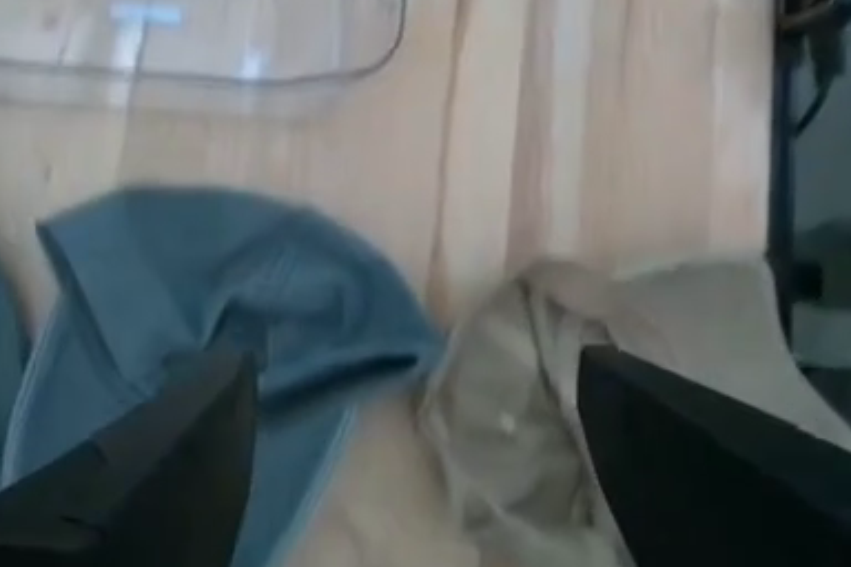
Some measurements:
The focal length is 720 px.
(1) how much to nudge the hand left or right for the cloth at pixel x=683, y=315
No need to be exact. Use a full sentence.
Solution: With respect to the gripper tips, the lateral displacement of the cloth at pixel x=683, y=315 is 19 cm to the right.
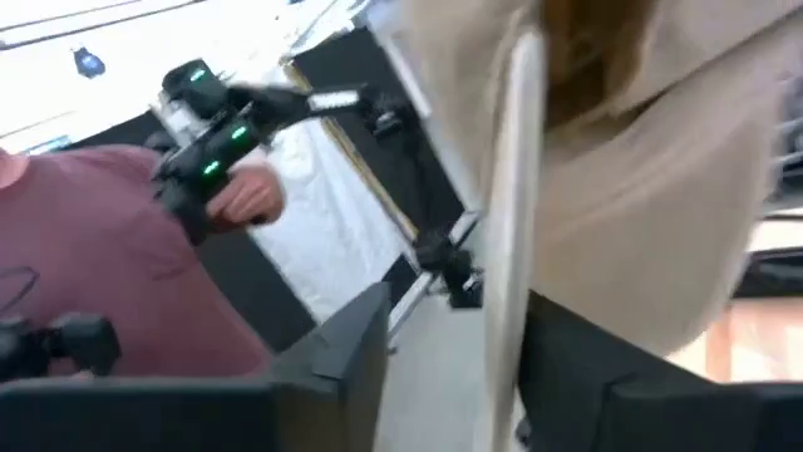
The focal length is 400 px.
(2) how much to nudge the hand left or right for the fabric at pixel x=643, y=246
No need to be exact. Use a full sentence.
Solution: With respect to the gripper tips, the lateral displacement of the fabric at pixel x=643, y=246 is 6 cm to the right.
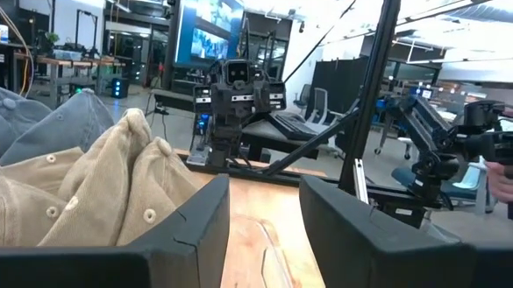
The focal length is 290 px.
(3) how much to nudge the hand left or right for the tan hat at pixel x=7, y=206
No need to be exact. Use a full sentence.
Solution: With respect to the gripper tips, the lateral displacement of the tan hat at pixel x=7, y=206 is 16 cm to the left.
